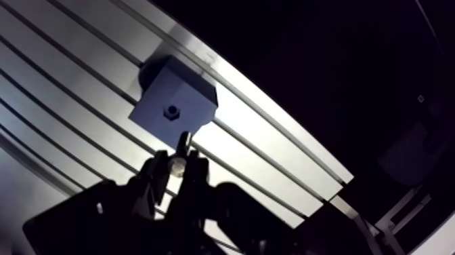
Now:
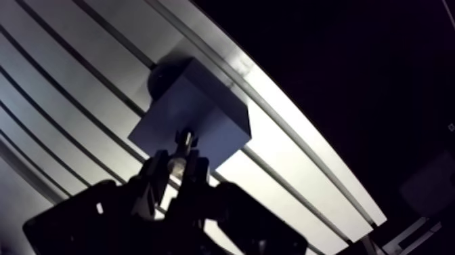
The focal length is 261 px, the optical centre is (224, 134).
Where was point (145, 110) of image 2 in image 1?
[137, 100]
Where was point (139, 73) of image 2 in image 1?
[130, 71]
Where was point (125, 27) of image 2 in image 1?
[117, 36]
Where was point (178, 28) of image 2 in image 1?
[157, 34]
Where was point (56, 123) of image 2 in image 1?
[63, 120]
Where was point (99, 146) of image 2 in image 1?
[101, 135]
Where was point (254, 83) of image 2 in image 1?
[219, 69]
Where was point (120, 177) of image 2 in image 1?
[123, 161]
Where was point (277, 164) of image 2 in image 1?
[246, 133]
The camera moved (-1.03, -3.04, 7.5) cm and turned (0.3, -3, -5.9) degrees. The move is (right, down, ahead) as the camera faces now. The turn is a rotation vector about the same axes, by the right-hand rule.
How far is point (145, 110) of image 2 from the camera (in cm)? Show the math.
In image 1: (137, 100)
Lens distortion: too large to triangulate
Depth by eye ≈ 27.3 cm
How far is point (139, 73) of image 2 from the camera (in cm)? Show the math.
In image 1: (130, 71)
Lens distortion: too large to triangulate
Depth by eye ≈ 25.4 cm
